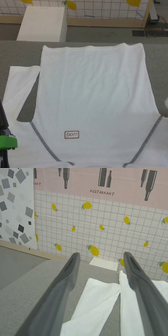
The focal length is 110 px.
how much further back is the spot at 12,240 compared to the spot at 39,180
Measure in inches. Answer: 14.1
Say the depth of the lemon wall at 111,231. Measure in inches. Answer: 34.6
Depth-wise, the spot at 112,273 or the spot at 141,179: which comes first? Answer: spot at 112,273
